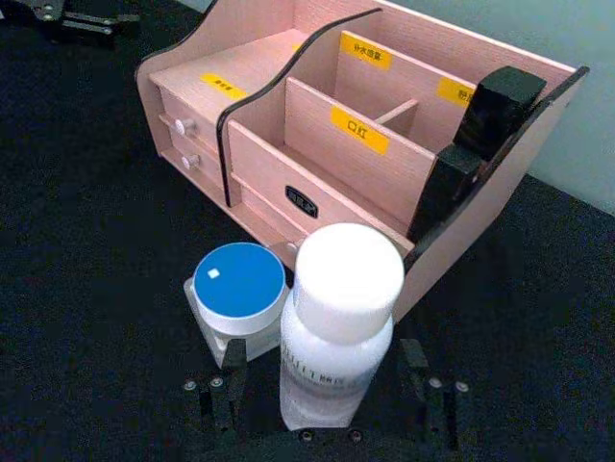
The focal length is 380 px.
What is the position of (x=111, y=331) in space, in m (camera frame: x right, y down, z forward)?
(-0.130, 0.068, 0.253)

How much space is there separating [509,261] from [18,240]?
39.7 cm

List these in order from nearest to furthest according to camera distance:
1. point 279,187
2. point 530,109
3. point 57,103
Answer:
point 530,109 < point 279,187 < point 57,103

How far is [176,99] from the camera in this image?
0.307m

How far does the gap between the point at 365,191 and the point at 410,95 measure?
0.079m

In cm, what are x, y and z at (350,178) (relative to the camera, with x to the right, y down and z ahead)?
(3.4, -4.0, 28.9)

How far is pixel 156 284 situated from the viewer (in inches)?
10.98

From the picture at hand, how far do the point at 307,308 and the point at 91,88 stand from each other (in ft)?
1.509

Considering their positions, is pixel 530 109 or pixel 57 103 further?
pixel 57 103

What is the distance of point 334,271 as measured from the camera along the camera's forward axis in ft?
0.391

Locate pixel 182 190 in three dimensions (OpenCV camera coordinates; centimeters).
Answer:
(-11.2, -3.8, 34.5)

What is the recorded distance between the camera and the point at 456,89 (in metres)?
0.255

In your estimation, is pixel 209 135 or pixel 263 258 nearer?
pixel 263 258

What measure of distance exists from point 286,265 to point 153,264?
10.3 centimetres

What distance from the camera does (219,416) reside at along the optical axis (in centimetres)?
12.2

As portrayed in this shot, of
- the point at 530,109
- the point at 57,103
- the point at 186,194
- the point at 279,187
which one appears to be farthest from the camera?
the point at 57,103

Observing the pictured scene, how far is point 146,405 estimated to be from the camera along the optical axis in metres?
0.225

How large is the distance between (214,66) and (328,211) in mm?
194

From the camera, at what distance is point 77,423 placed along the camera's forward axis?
21.7 centimetres

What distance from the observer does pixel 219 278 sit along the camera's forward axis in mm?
221

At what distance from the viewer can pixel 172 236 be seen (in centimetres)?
30.9

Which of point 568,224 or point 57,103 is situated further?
point 57,103

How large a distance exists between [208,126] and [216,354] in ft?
0.555
